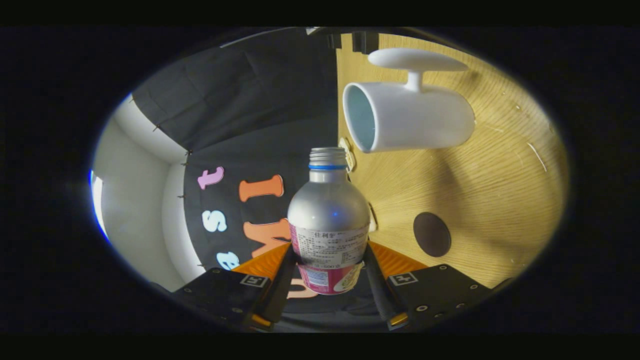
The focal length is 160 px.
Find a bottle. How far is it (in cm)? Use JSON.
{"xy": [327, 214], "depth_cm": 9.9}
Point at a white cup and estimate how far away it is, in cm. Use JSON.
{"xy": [414, 103], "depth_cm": 8.2}
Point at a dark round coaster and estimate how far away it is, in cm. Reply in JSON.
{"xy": [432, 234], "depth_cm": 20.9}
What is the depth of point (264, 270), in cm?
9.1
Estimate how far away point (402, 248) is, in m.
0.347
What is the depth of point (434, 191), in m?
0.188
